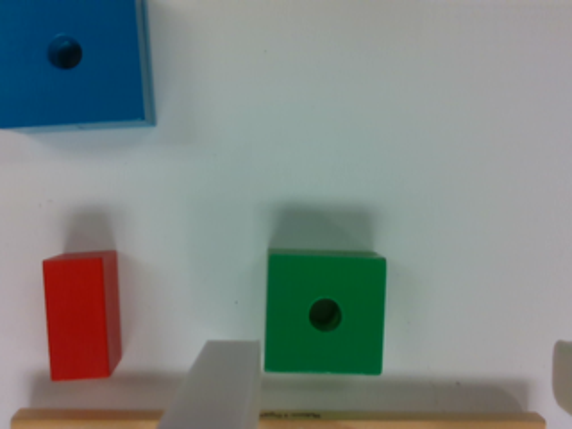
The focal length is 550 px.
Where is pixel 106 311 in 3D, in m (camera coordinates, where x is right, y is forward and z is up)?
(-0.087, 0.264, -0.047)

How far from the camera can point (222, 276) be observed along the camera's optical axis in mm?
293

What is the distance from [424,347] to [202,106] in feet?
0.58

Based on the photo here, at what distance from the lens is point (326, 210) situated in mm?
295

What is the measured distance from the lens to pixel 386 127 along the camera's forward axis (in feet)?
0.97

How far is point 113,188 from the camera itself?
11.37 inches

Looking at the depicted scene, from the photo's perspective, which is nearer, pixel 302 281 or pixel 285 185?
pixel 302 281

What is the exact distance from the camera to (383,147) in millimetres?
295

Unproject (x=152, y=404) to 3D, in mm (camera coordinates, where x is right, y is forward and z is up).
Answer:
(-72, 294, -102)

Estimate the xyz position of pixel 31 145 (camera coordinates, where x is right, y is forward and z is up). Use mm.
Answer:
(-132, 286, 35)

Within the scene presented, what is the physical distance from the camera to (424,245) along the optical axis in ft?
0.98

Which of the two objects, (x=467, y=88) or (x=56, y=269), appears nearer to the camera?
(x=56, y=269)

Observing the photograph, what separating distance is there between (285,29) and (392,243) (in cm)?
12.8

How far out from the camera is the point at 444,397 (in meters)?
0.30

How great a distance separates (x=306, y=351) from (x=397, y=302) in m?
0.06

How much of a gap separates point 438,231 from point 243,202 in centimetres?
10.7

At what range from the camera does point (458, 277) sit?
300mm

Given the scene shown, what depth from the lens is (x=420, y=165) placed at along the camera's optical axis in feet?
0.97

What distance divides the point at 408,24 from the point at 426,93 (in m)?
0.04

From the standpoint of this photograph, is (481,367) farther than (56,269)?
Yes
